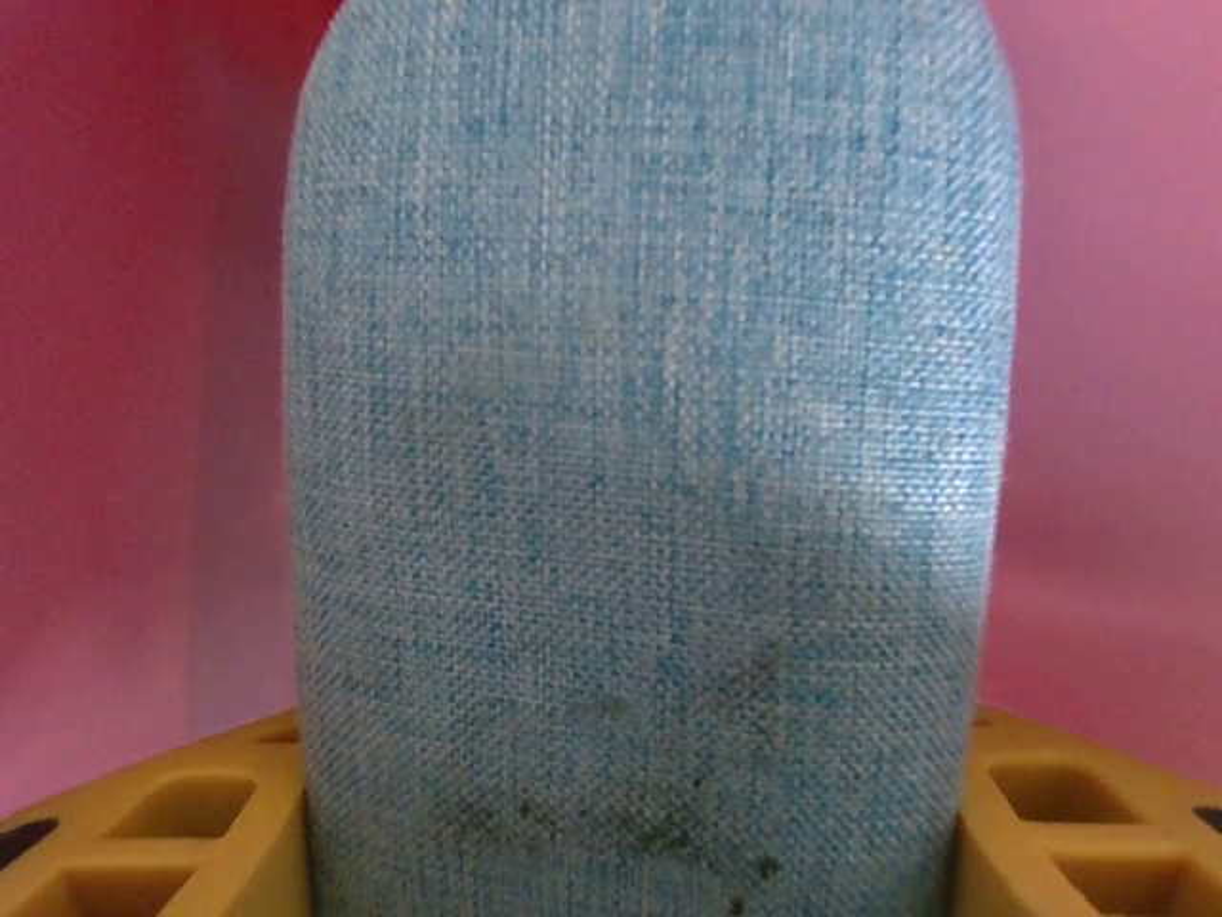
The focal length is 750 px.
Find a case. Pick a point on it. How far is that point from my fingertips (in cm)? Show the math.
Where the fingertips would meet: pixel (609, 725), depth ≈ 9.4 cm
Case: pixel (650, 440), depth ≈ 5.7 cm
Forward = object depth - fingertip depth = 5.7 - 9.4 = -3.7 cm
Right of the fingertips ≈ 0.3 cm
Down from the fingertips ≈ -3.5 cm
Total distance = √(forward² + right² + down²) = √((-3.7)² + 0.3² + (-3.5)²) = 5.1 cm
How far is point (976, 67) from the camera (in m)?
0.057
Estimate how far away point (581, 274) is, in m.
0.057
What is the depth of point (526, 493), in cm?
5.9
